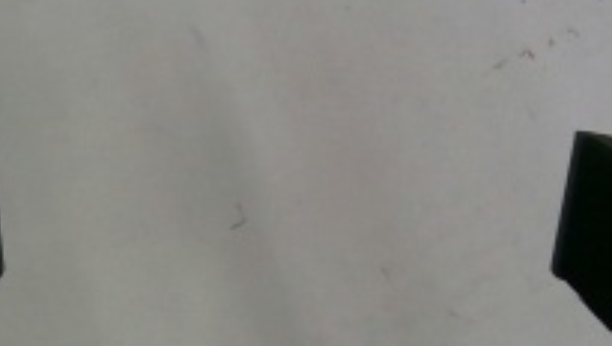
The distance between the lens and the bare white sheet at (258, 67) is 221 mm.
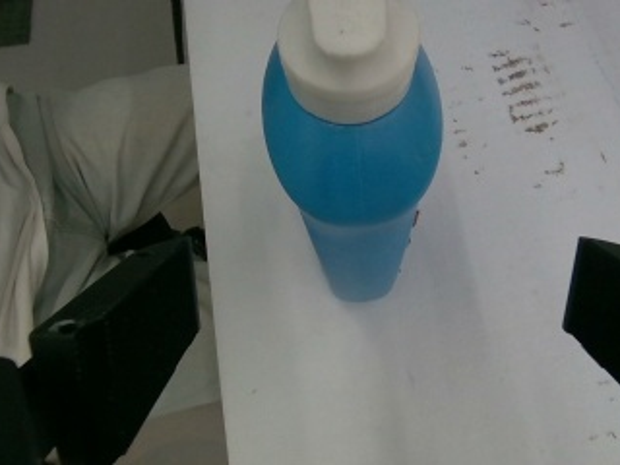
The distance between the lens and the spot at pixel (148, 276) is 79 mm.
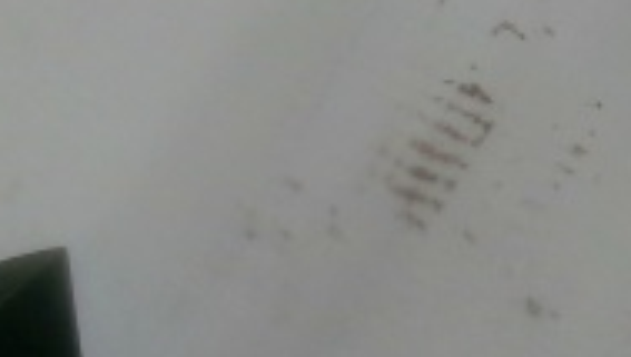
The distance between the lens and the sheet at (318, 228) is 345 mm.
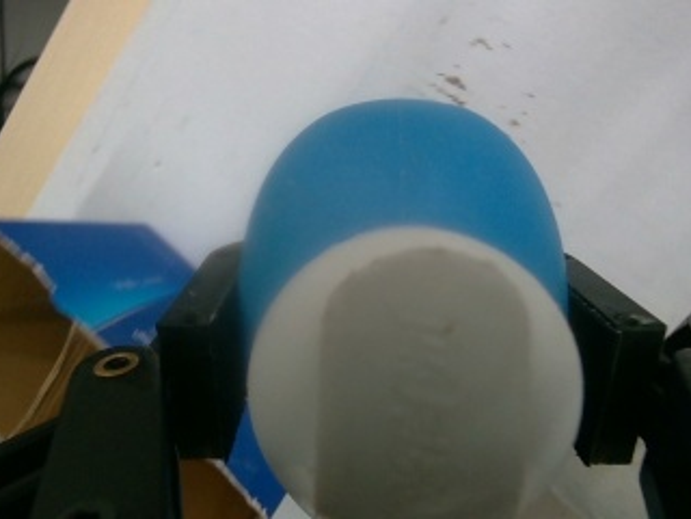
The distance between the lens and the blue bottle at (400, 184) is 72 mm.
